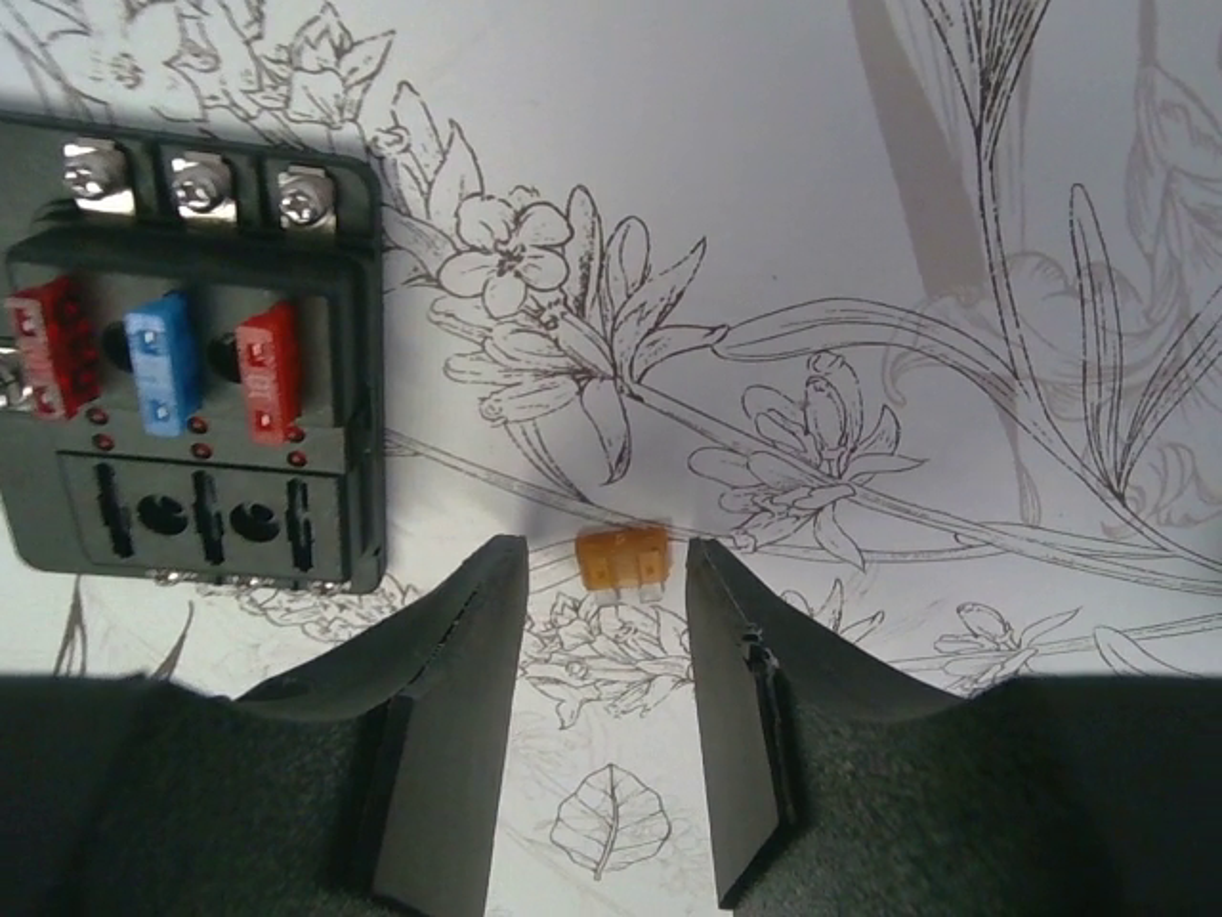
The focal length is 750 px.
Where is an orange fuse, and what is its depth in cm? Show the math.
Location: (621, 562)
Edges: (580, 566), (669, 562)
Apparent size = √((669 - 580)² + (566 - 562)²) = 89 px
True size ≈ 1.9 cm
Depth = focal length × true size / apparent size = 750 × 1.9 / 89 = 16.0 cm
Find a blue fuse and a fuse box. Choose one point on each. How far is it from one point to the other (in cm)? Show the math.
Blue fuse: pixel (163, 348), depth ≈ 10.1 cm
Fuse box: pixel (193, 314), depth ≈ 10.8 cm
Gap in the image plane ≈ 0.6 cm
Depth gap = 10.8 - 10.1 = 0.7 cm
Distance = √(gap in the image plane² + depth gap²) = √(0.6² + 0.7²) = 0.9 cm
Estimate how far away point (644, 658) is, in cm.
17.5
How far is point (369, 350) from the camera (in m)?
0.124
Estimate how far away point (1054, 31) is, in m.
0.115
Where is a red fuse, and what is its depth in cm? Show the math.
Location: (270, 362)
Edges: (261, 313), (281, 441)
Apparent size = √((281 - 261)² + (441 - 313)²) = 130 px
True size ≈ 1.9 cm
Depth = focal length × true size / apparent size = 750 × 1.9 / 130 = 11.0 cm
